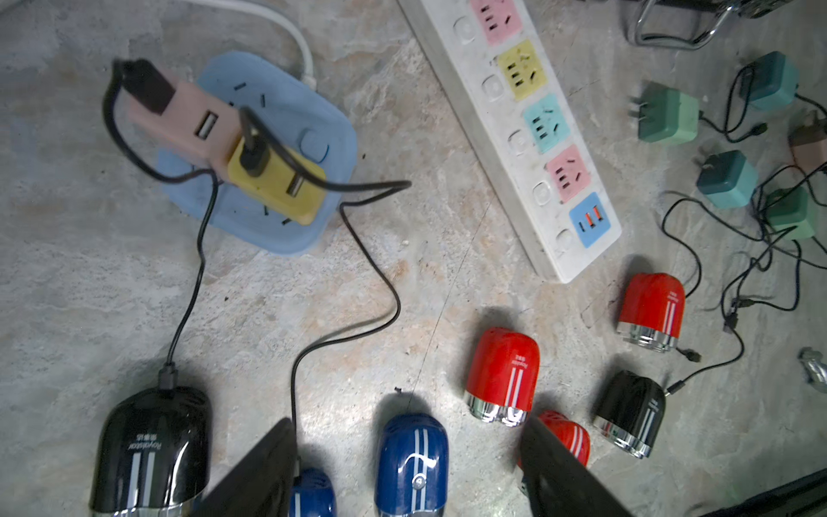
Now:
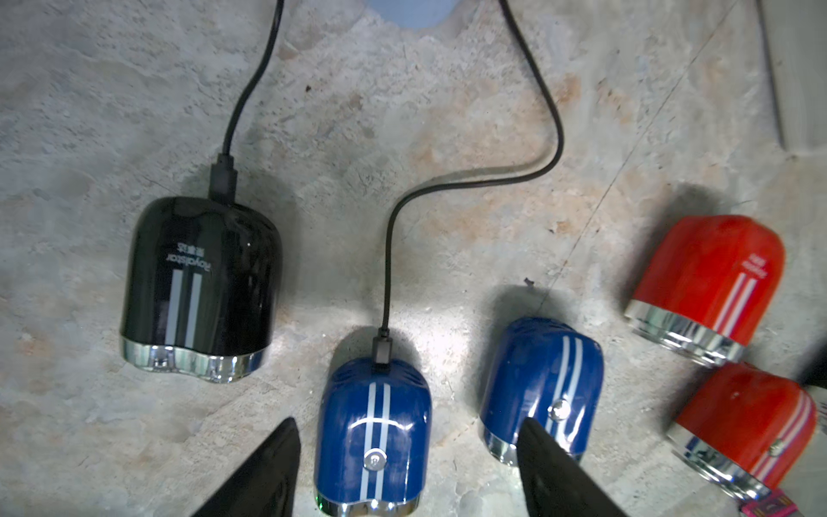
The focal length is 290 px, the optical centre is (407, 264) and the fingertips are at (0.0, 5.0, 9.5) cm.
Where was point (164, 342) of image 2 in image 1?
[126, 507]
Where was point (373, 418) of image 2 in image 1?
out of view
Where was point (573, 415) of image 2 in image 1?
[430, 482]
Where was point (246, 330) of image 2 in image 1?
[190, 482]
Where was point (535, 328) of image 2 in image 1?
[399, 426]
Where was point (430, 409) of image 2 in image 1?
[335, 501]
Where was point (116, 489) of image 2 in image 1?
out of view
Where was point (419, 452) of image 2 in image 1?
out of view
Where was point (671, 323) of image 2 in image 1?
[481, 406]
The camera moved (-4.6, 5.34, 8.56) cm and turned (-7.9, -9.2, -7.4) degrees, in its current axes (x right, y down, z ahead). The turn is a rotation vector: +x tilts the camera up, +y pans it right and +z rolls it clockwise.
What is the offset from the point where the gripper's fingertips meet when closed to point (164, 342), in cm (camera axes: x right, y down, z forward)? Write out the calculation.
Match in image 1: (126, 507)
Lens distortion: small, but non-square pixels can throw off triangulation
Depth by eye ≈ 11.0 cm
Right of the camera ≈ -9.2 cm
Down from the camera ≈ 2.8 cm
From the fingertips = (right, down, depth) − fingertips = (-9.2, 2.8, 11.0) − (0.0, 5.0, 9.5) = (-9.2, -2.2, 1.5) cm
Would the fingertips close on that exact spot? no
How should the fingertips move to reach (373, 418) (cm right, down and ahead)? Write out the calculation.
Match in image 1: out of view, so can't triangulate
Depth by eye ≈ 12.9 cm
Right of the camera ≈ -1.5 cm
Down from the camera ≈ 6.4 cm
From the fingertips = (right, down, depth) − fingertips = (-1.5, 6.4, 12.9) − (0.0, 5.0, 9.5) = (-1.5, 1.4, 3.4) cm
Would the fingertips close on that exact spot? no
